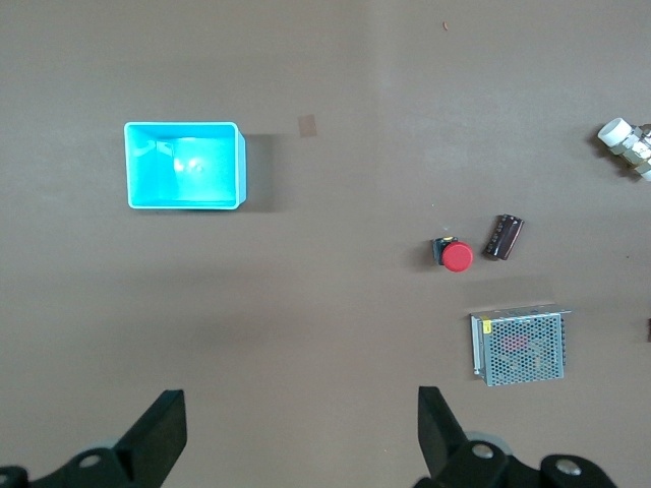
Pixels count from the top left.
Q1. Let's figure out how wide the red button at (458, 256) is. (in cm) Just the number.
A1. 4.0

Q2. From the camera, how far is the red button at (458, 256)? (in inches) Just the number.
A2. 19.6

